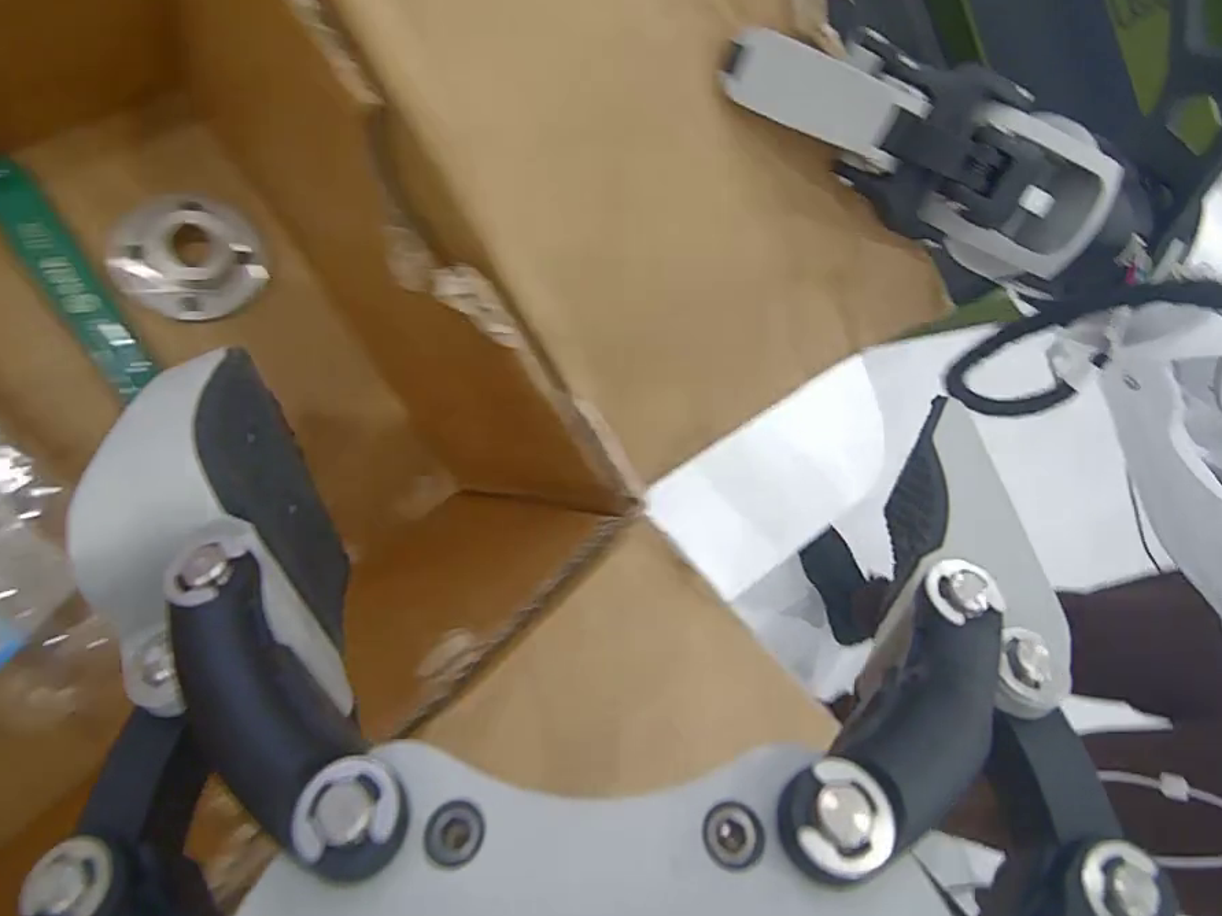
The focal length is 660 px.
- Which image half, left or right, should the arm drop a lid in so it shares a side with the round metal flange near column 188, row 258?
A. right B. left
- B.
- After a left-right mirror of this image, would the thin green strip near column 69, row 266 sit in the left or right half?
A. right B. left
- A.
